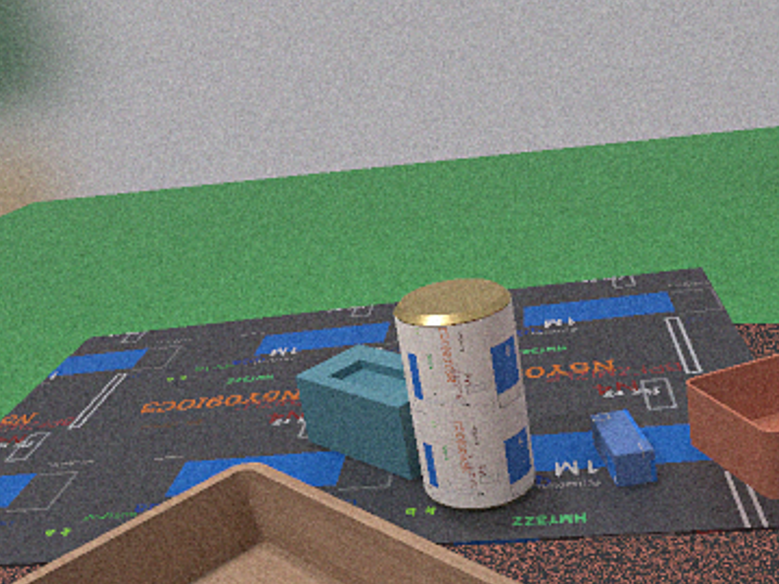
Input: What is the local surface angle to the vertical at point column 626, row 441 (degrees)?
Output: 89
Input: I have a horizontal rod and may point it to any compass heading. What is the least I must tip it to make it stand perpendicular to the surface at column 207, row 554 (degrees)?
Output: 1
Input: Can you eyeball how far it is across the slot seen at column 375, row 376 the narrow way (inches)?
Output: 1.2
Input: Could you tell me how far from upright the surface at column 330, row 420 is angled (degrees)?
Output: 0
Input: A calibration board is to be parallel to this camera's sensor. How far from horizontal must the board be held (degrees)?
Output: 72
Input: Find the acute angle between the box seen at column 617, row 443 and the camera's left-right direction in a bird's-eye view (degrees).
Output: 87
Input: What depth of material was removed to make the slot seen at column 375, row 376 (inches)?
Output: 0.3
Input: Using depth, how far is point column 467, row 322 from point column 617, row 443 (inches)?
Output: 4.9
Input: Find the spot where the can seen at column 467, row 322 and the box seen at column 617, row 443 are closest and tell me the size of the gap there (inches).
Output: 1.6
